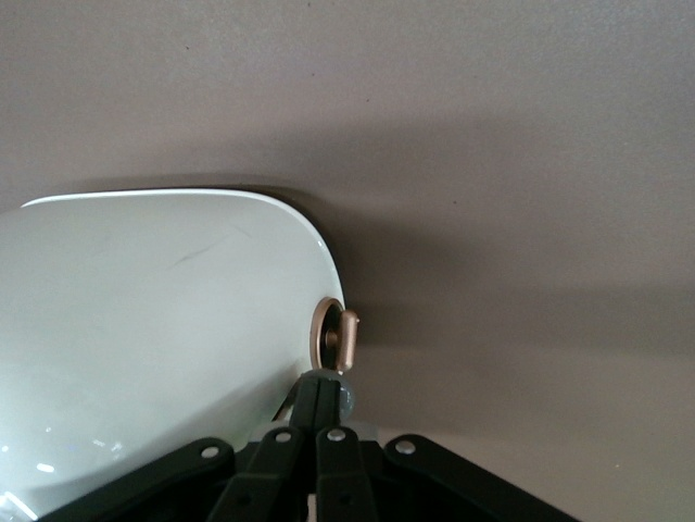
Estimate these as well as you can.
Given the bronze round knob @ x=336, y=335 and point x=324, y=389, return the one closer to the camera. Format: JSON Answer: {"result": "point x=324, y=389"}
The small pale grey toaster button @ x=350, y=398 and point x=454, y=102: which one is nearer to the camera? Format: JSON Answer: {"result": "small pale grey toaster button @ x=350, y=398"}
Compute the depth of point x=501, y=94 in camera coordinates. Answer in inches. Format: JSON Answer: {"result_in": 6.8}
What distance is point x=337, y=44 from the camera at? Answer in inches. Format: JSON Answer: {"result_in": 7.2}
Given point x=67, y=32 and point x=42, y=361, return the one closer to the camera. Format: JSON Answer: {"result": "point x=42, y=361"}
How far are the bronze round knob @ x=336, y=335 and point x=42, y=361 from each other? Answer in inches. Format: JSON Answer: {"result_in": 4.5}
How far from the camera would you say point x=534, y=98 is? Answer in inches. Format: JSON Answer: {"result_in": 6.7}
